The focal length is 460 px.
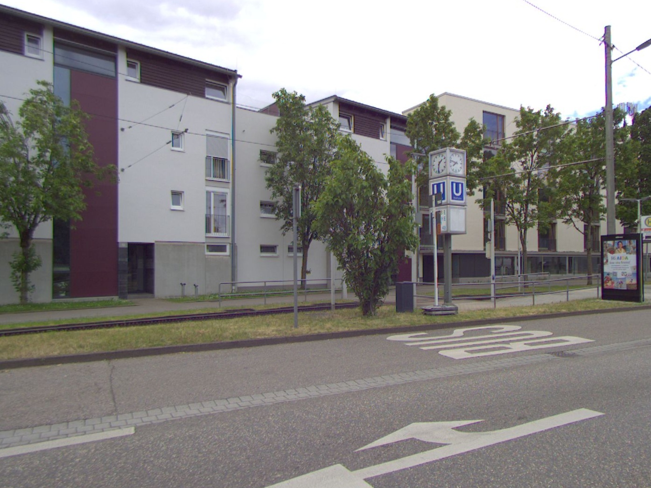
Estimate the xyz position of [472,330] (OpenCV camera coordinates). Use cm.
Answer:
(324, 183, 1003)

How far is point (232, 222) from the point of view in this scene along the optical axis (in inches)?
931

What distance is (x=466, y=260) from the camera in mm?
33096

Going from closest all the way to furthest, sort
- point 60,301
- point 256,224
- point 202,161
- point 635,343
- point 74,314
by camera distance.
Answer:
point 635,343 < point 74,314 < point 60,301 < point 202,161 < point 256,224

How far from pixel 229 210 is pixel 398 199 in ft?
46.6

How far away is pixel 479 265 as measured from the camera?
33891 millimetres

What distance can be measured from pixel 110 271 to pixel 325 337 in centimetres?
1451

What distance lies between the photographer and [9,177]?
15.1 meters

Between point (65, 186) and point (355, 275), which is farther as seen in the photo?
point (65, 186)

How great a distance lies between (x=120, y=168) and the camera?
2040cm

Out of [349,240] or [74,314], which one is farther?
[74,314]

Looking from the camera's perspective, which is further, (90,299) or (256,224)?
(256,224)

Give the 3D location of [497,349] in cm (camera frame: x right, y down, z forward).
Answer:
(310, 183, 820)

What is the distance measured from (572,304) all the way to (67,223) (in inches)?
752

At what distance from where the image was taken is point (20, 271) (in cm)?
1664

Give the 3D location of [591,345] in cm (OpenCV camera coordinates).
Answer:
(510, 187, 871)

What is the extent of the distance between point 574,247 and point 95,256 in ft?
122

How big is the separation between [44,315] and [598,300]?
56.1 ft

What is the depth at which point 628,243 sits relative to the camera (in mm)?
16179

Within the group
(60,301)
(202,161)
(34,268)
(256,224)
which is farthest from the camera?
(256,224)

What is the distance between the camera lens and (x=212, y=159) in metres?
23.7

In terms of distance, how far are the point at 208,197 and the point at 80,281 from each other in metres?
6.81

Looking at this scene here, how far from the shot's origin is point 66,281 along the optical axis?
751 inches
